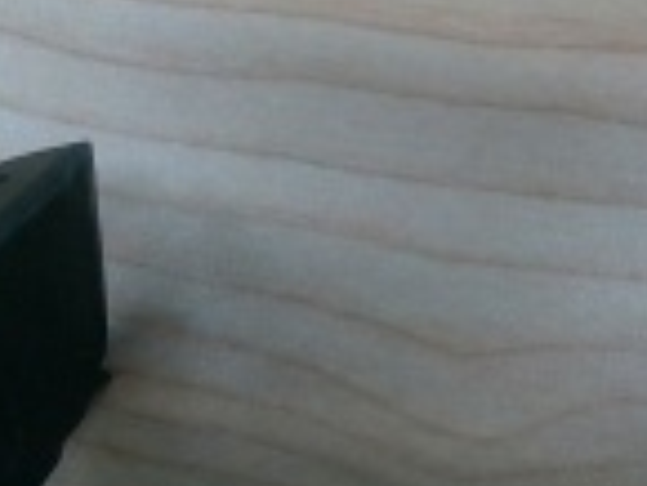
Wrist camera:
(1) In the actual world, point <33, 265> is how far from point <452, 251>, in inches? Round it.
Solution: About 2in apart.
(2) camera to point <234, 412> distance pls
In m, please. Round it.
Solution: I'd estimate 0.10m.
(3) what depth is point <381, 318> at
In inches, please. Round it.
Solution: Roughly 4in.
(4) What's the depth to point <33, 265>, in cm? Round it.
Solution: The camera is 8cm from point <33, 265>.
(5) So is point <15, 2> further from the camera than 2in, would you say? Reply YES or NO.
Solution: YES
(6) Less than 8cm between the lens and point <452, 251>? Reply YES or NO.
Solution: NO
